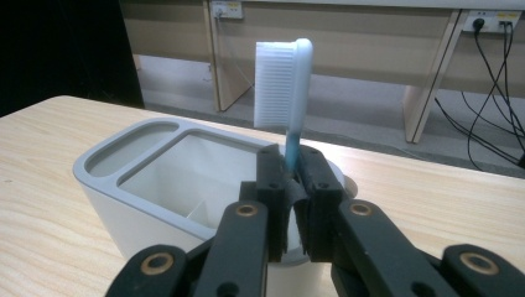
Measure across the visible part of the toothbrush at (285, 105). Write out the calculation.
Actual span ≈ 1.7 cm
Edges: (254, 104), (306, 106)
Apparent span = √((306 − 254)² + (106 − 104)²) = 52 px
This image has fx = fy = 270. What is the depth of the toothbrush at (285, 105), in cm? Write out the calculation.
Depth = focal length × actual span / apparent span = 270 × 1.7 / 52 = 8.8 cm
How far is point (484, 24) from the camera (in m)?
1.096
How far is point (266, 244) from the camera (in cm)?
6.2
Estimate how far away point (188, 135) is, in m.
0.191
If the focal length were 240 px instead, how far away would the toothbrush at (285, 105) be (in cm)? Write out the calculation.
Depth = focal length × actual span / apparent span = 240 × 1.7 / 52 = 7.8 cm
